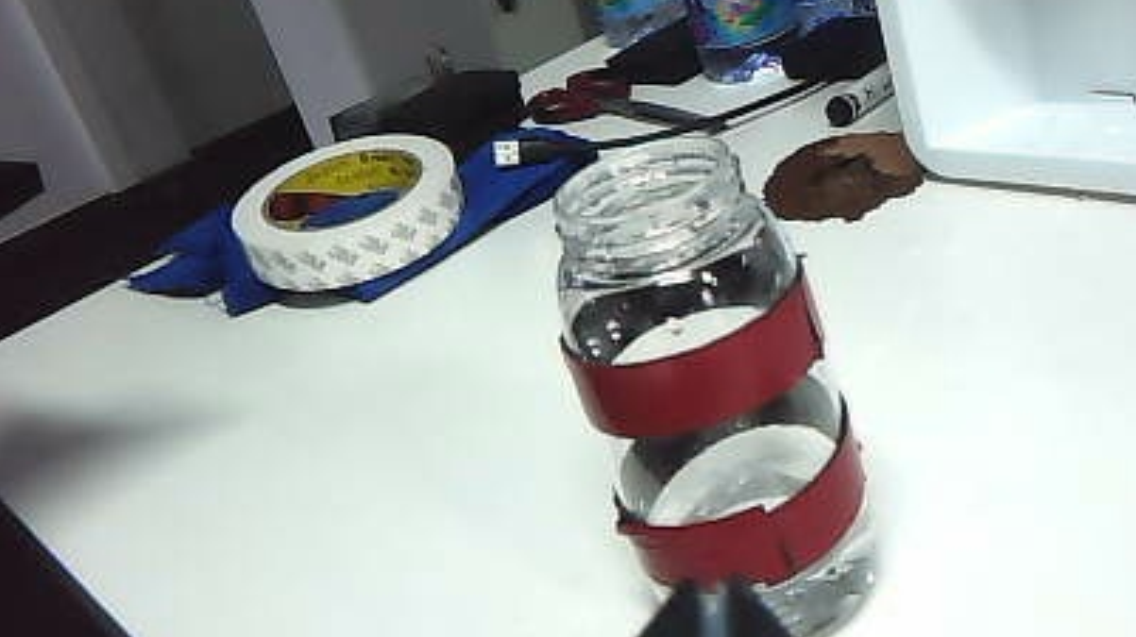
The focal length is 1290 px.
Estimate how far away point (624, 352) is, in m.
0.294
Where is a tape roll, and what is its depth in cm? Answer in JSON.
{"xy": [296, 256], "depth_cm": 62.7}
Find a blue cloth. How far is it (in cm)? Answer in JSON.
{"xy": [208, 261], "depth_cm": 74.2}
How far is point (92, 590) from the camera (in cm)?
47.8
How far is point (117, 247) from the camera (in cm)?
371.0
